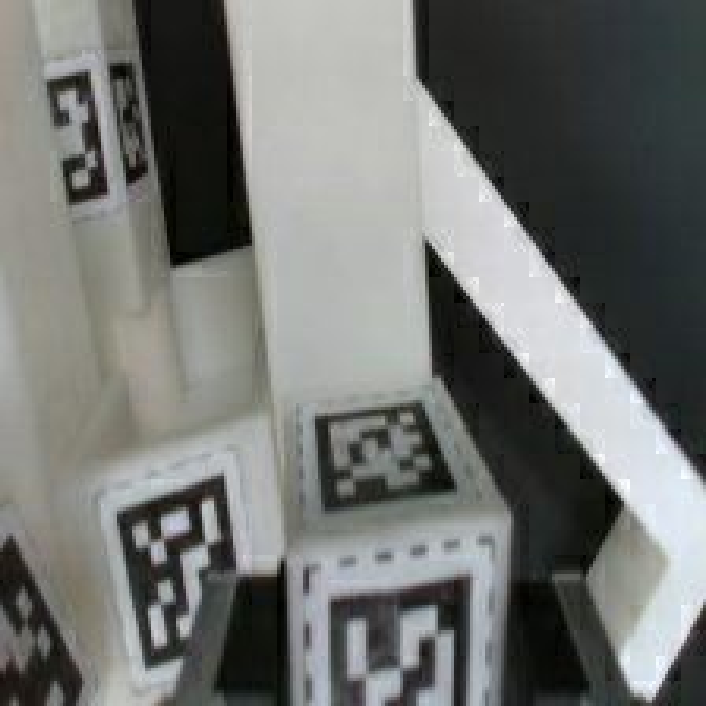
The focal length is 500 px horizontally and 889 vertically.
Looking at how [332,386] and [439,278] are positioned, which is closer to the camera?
[332,386]

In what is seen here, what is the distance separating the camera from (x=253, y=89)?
117mm

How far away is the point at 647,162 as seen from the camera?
0.19 m

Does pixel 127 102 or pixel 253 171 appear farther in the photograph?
pixel 127 102

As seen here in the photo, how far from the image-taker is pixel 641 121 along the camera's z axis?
18.8 cm

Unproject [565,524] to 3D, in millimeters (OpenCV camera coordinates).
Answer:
(90, 43, 216)

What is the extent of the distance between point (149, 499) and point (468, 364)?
12.2 cm

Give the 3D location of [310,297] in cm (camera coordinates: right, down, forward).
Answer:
(-1.2, -0.7, 12.5)

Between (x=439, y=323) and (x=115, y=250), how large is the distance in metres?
0.12

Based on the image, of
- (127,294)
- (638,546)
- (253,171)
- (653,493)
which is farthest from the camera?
(638,546)

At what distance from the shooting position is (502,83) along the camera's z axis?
18.3 centimetres

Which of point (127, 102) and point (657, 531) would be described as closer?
point (127, 102)

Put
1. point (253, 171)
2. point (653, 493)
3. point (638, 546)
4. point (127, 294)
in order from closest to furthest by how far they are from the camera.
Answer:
point (253, 171) < point (127, 294) < point (653, 493) < point (638, 546)

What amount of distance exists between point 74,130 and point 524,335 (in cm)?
14.4

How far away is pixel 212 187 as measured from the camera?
0.599 feet

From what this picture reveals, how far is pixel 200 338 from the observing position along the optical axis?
0.17 metres

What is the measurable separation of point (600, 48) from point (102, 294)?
177 mm

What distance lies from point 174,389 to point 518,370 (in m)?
0.13

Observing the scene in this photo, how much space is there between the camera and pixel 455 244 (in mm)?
160

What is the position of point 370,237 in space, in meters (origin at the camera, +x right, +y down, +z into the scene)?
(0.003, -0.015, 0.124)

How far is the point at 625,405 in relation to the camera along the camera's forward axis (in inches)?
6.87

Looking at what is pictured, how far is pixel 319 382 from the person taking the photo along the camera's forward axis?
0.13 meters
